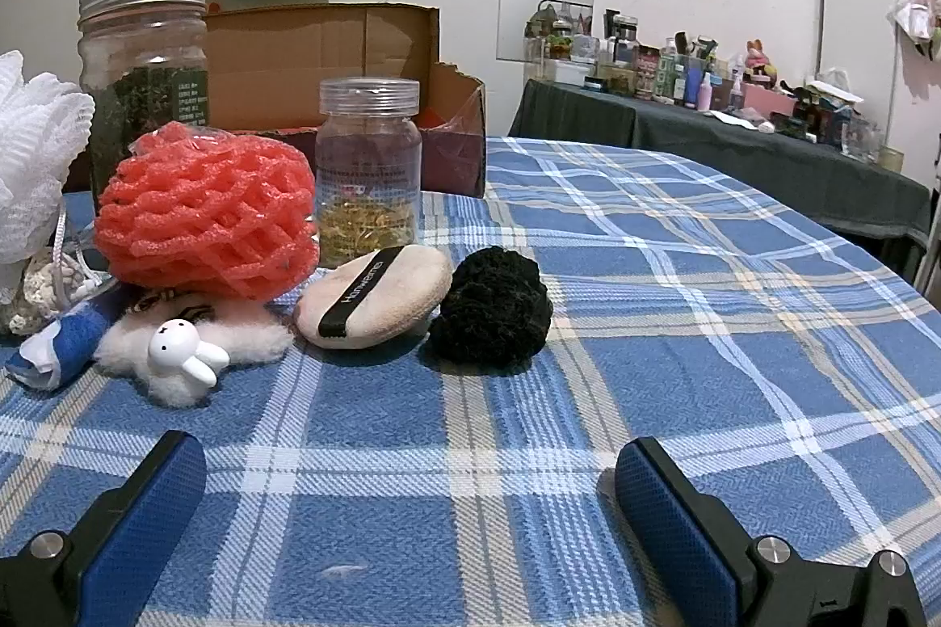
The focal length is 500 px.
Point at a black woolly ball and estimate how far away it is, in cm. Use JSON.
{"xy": [493, 309], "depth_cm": 14.0}
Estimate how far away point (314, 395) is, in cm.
13.4
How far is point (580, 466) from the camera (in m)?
0.11
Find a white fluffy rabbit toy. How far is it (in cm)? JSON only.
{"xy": [186, 354], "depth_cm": 12.5}
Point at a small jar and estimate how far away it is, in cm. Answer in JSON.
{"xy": [368, 180], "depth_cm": 19.0}
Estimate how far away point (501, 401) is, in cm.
13.3
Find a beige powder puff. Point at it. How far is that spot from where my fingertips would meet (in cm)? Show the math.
Where the fingertips would meet: at (411, 436), depth: about 12.9 cm
Beige powder puff: at (372, 297), depth: about 15.3 cm
Ahead = object depth - fingertip depth = 15.3 - 12.9 = 2.4 cm
Right of the fingertips: about -1.2 cm
Down from the fingertips: about -3.7 cm
Distance = sqrt(ahead^2 + right^2 + down^2) = sqrt(2.4^2 + (-1.2)^2 + (-3.7)^2) = 4.6 cm
